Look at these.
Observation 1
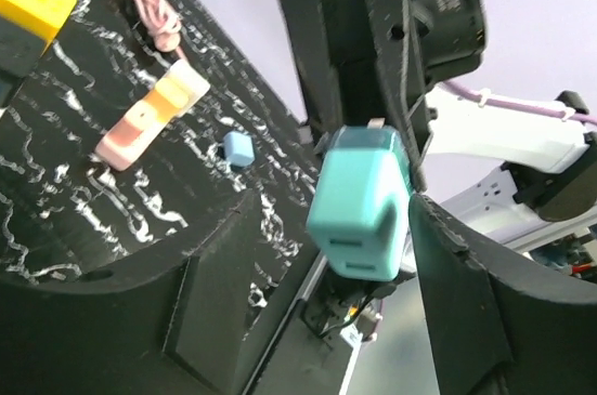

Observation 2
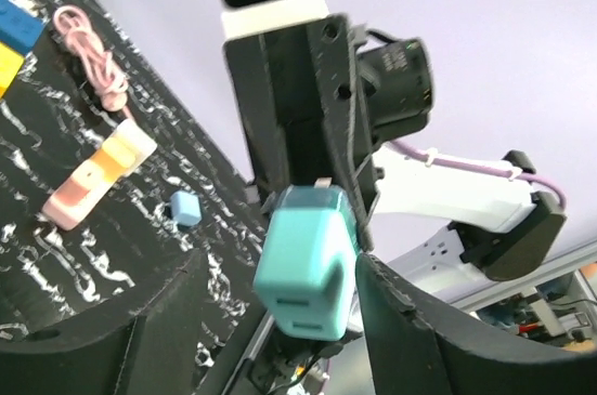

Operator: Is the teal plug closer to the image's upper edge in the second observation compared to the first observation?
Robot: no
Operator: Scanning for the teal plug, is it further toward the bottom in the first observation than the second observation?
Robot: no
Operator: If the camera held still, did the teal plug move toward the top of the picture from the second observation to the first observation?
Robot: yes
